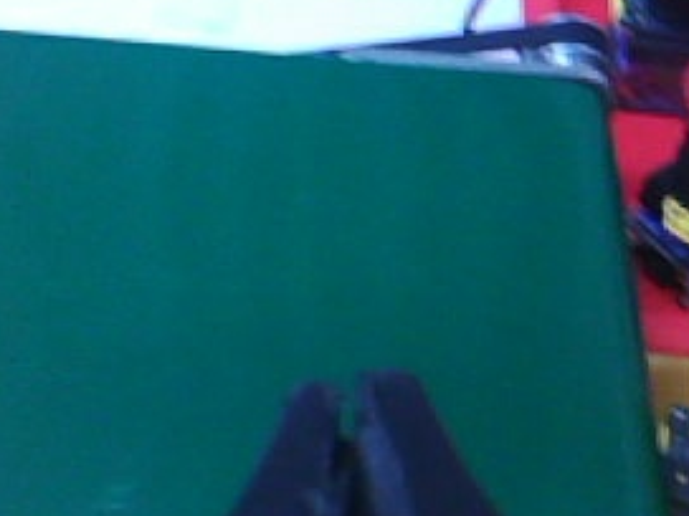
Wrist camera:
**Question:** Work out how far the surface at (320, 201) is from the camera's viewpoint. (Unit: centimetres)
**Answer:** 31.7 cm.

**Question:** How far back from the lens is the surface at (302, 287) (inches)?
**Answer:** 11.9 in.

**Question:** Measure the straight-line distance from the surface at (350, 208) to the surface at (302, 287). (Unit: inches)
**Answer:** 1.1 in.

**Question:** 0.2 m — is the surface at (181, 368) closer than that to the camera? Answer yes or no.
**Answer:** No.

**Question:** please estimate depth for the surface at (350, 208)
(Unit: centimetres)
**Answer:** 31.6 cm.

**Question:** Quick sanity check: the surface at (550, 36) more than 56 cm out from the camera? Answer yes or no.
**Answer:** No.

